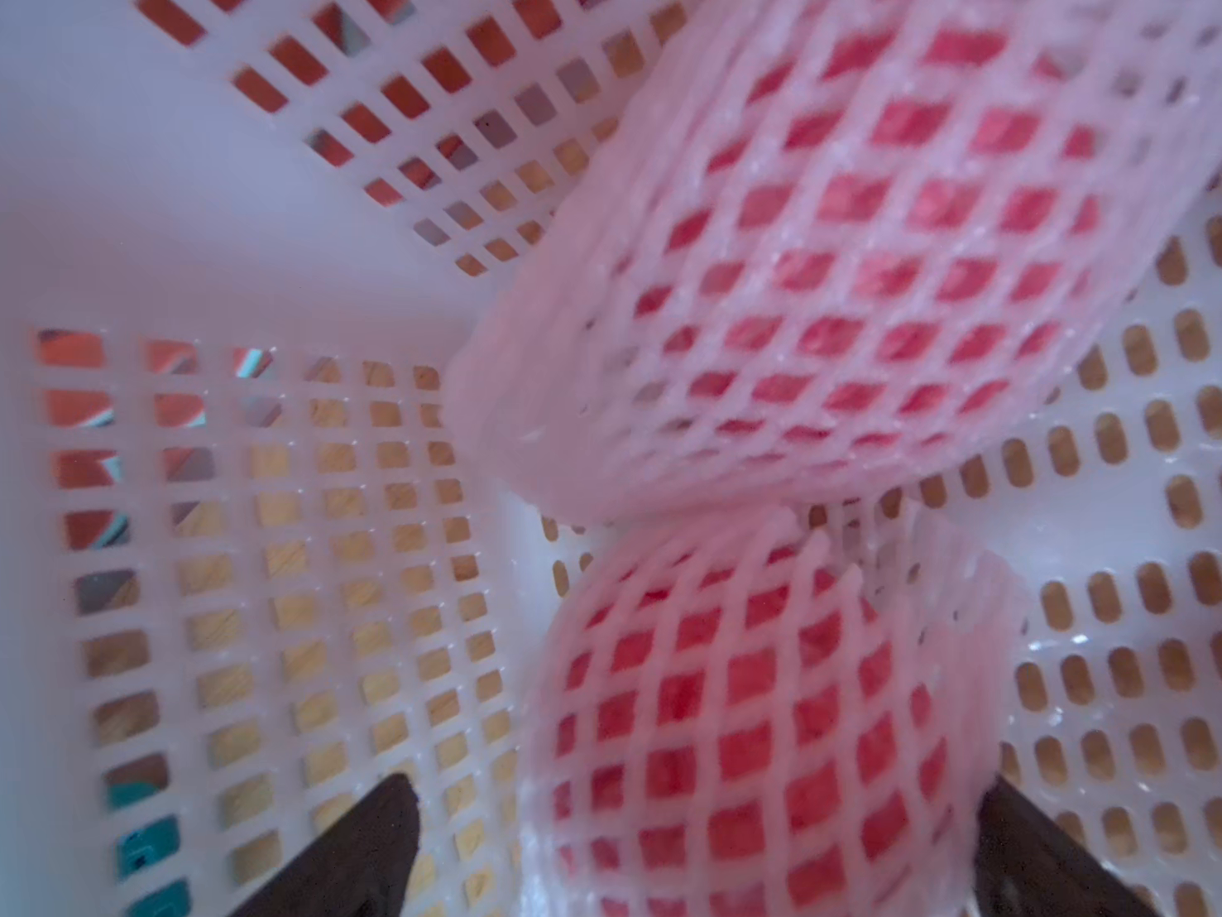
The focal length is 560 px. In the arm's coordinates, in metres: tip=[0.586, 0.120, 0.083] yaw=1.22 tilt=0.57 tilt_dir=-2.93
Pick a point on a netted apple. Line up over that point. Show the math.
Netted apple: pixel (740, 756)
Going straight down, the gripper lands at: (695, 801)
Error right in the image ≈ 0.010 m
Error up in the image ≈ 0.012 m
Image right, in the arm's axes = (cos(yaw), sin(yaw)) = (cos(1.22), sin(1.22)) = (0.344, 0.939)
Image up, in the arm's axes = (-sin(yaw), cos(yaw)) = (-0.939, 0.344)
Move = error right * image right + error up * image up = 0.010 * (0.344, 0.939) + 0.012 * (-0.939, 0.344) = (-0.008, 0.014) m
Goal = tip + move = (0.586, 0.120) + (-0.008, 0.014) = (0.578, 0.134) m
Length of the move = sqrt((-0.008)^2 + 0.014^2) = 0.016 m
Already lined up (within 0.02 m)? 0.016 < 0.02, so yes
